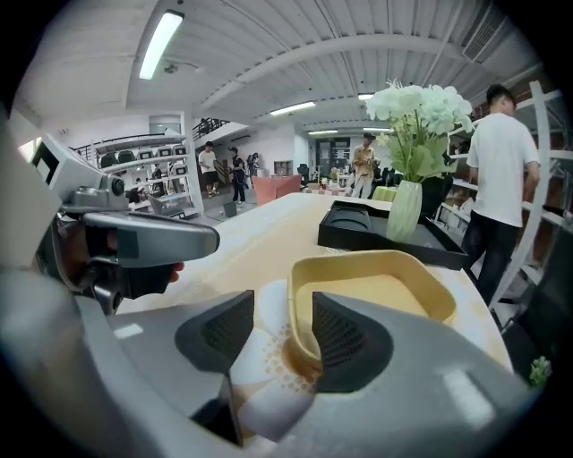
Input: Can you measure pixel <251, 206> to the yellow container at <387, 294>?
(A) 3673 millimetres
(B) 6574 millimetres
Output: (A)
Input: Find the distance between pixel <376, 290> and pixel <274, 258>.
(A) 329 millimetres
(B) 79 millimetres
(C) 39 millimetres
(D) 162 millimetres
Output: (D)
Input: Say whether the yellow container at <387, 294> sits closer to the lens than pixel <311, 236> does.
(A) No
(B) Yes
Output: (B)
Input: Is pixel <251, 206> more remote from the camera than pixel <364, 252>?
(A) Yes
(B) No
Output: (A)
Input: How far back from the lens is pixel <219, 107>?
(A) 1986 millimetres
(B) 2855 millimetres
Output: (B)
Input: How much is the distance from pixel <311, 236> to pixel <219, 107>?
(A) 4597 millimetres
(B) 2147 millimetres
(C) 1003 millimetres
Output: (A)
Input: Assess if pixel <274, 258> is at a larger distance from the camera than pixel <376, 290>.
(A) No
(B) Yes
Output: (B)
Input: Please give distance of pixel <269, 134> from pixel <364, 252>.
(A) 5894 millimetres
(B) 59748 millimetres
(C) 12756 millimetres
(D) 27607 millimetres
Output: (A)
